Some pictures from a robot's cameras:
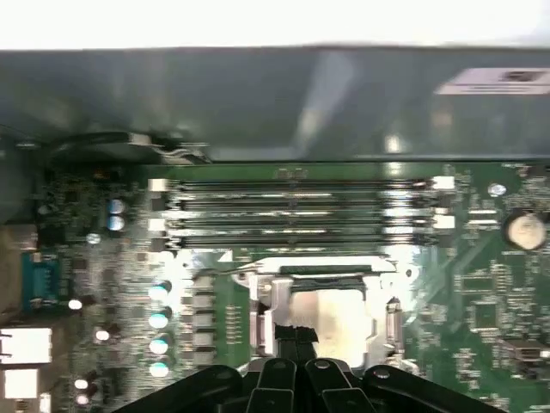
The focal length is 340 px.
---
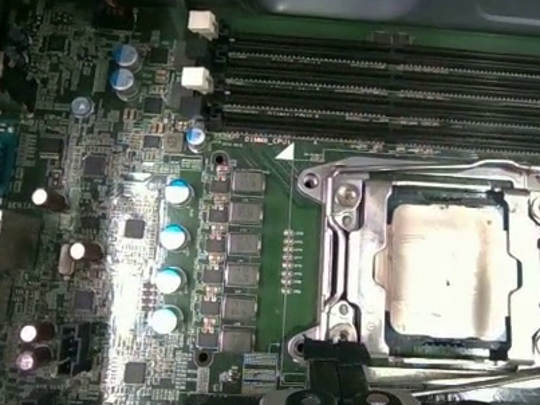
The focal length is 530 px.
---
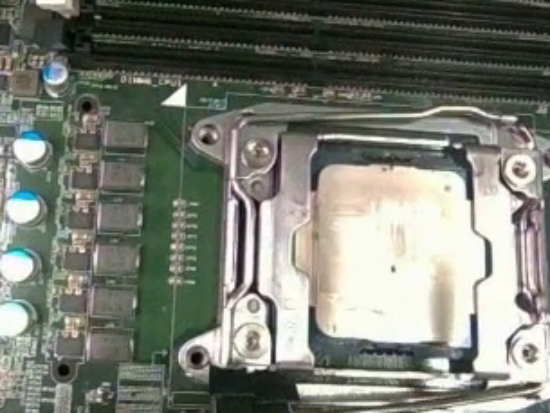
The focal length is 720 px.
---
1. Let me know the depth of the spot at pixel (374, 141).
191 mm
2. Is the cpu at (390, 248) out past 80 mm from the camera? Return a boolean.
true
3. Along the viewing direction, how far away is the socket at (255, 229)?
184 mm
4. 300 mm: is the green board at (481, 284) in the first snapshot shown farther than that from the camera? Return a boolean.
false
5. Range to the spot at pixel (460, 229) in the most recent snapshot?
189 mm
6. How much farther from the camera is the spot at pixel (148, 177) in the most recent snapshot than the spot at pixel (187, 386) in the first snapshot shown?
83 mm
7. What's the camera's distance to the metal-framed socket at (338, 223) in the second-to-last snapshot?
184 mm
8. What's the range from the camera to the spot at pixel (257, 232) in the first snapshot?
192 mm
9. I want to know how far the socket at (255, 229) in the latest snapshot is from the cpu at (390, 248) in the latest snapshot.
34 mm
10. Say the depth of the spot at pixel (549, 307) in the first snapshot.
197 mm
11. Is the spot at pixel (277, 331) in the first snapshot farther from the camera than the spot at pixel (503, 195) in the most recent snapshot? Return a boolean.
false
